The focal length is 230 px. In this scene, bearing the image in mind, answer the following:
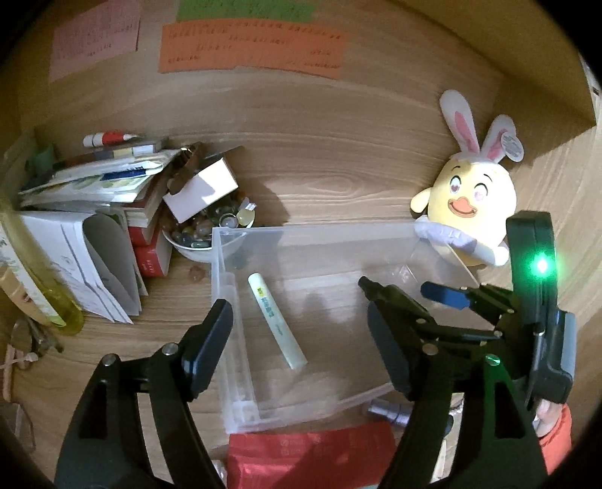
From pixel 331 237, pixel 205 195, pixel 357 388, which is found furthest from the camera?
pixel 331 237

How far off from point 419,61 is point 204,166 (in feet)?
1.027

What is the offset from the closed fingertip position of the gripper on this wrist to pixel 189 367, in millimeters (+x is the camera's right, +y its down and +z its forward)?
(-38, 8, -66)

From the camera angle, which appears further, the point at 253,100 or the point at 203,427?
the point at 253,100

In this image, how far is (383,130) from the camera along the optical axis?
11.20 inches

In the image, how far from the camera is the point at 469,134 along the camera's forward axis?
0.262 meters

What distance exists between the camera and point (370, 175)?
33.2cm

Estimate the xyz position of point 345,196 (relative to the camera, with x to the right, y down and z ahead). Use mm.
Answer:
(70, -73, 348)

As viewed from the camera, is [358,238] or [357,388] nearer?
[357,388]

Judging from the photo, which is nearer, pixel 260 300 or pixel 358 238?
pixel 260 300

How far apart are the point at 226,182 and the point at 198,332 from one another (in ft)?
0.539

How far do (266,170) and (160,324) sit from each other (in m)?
0.225

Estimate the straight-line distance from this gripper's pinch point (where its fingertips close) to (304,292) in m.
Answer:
0.129

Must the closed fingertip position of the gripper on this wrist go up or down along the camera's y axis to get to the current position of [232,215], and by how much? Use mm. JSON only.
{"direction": "up", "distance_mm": 65}

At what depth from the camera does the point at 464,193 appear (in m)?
0.269

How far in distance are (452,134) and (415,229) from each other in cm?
20.5

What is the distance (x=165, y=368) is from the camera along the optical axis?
6.0 centimetres

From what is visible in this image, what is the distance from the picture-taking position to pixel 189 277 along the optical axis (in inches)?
9.72

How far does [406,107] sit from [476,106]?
166 mm

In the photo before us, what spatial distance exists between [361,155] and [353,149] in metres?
0.017

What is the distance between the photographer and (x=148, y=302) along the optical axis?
209 mm

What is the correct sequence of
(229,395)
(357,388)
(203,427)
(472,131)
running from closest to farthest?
1. (229,395)
2. (203,427)
3. (357,388)
4. (472,131)

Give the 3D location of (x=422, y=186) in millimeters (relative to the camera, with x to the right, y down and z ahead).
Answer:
(222, -104, 370)

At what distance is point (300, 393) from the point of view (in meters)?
0.172

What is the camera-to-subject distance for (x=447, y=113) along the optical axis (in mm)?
262

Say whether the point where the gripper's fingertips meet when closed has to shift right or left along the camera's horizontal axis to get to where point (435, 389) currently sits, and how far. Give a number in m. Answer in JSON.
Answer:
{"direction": "right", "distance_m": 0.041}

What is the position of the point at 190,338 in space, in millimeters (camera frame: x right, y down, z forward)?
(-44, 38, 78)
